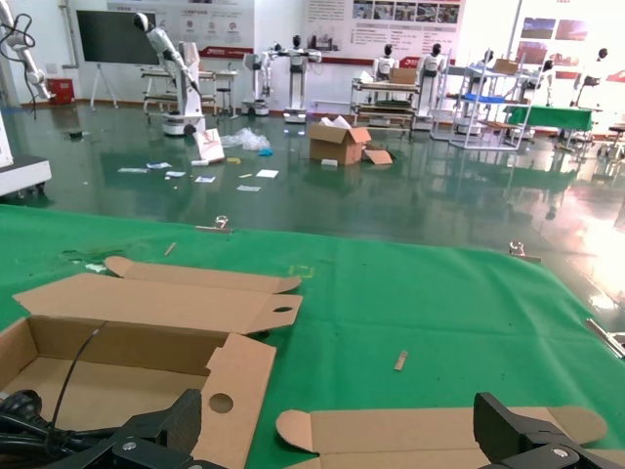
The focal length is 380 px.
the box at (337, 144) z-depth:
4045mm
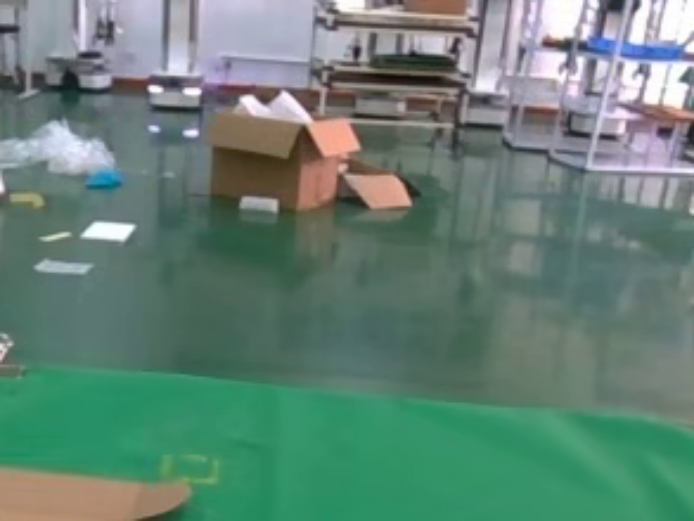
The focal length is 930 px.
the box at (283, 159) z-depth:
4020mm
